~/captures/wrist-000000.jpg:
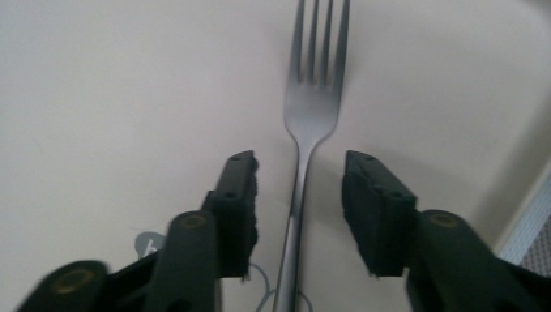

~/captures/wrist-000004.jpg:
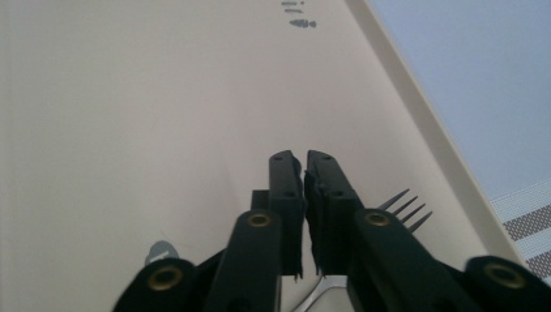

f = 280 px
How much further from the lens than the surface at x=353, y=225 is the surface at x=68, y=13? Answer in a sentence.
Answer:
Along the optical axis, the surface at x=68, y=13 is offset behind the surface at x=353, y=225 by 13.6 cm.
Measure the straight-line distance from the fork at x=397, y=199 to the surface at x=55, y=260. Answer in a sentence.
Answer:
From the fork at x=397, y=199 to the surface at x=55, y=260 it is 19.4 cm.
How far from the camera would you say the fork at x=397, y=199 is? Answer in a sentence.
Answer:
The range from the camera to the fork at x=397, y=199 is 17.2 cm.
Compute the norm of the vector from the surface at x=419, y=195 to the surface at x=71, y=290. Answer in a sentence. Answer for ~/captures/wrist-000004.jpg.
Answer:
The actual distance between the surface at x=419, y=195 and the surface at x=71, y=290 is close to 20.1 cm.
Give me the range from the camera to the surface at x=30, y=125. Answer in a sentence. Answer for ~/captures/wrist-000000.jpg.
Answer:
The z-distance from the camera to the surface at x=30, y=125 is 15.0 cm.
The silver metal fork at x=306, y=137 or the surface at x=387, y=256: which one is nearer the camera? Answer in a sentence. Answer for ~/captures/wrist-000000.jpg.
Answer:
In the comparison between the silver metal fork at x=306, y=137 and the surface at x=387, y=256, the closer to the camera is the surface at x=387, y=256.
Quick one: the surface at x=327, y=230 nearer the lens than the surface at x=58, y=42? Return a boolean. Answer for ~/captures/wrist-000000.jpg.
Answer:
True
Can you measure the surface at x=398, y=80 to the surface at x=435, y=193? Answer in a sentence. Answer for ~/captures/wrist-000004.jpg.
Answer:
As the crow flies, the surface at x=398, y=80 to the surface at x=435, y=193 is 8.0 cm.
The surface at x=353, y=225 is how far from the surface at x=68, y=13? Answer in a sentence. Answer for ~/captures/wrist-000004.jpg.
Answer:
The surface at x=353, y=225 lies at a distance from the surface at x=68, y=13 of about 25.0 cm.
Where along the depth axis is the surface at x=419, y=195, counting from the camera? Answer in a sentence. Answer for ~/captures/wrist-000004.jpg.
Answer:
The surface at x=419, y=195 has a depth from the camera of 17.4 cm.
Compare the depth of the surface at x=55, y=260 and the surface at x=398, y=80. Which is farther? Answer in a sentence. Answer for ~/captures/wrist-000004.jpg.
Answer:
Seen from the camera, of the surface at x=55, y=260 and the surface at x=398, y=80 the further one is the surface at x=398, y=80.
